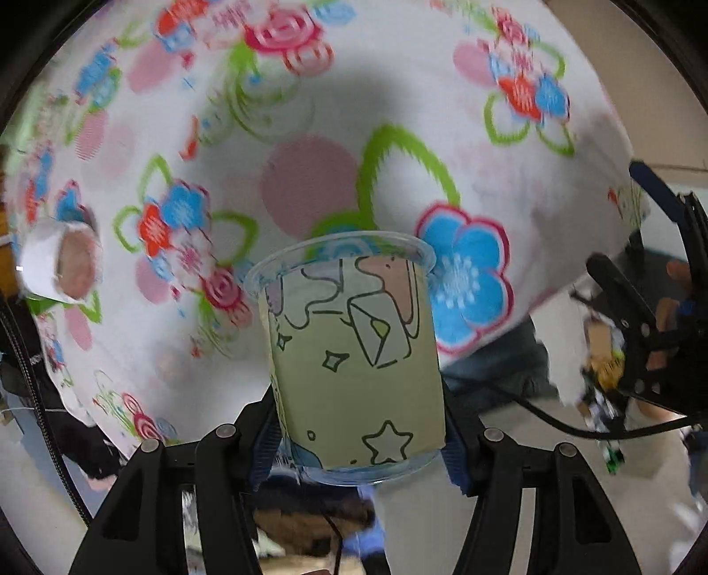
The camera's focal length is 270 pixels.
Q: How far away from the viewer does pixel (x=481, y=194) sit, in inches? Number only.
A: 5.6
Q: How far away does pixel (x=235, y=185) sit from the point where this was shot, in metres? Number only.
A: 0.141
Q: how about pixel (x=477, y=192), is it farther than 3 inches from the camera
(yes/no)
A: yes
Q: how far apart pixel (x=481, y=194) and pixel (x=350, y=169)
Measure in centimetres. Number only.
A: 8.0
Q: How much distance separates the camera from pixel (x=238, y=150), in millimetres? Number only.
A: 133
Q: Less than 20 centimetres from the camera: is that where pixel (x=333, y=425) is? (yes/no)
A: yes
